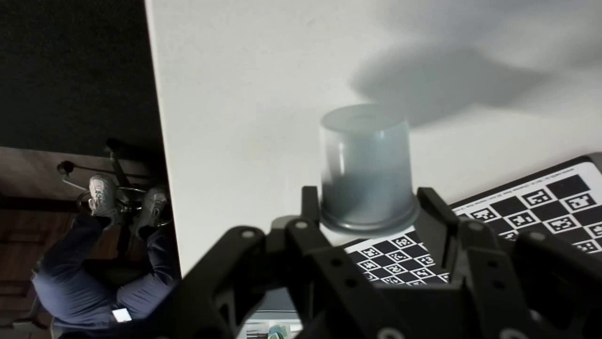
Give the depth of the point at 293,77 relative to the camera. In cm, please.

Its depth is about 15.7 centimetres.

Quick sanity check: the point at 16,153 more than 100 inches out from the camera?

no

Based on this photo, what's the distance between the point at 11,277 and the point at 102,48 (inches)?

66.8 inches or so.

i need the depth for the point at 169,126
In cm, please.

Estimated at 18.5 centimetres.

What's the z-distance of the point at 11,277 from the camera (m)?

2.052 metres or so.

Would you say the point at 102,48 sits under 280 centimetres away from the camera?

yes

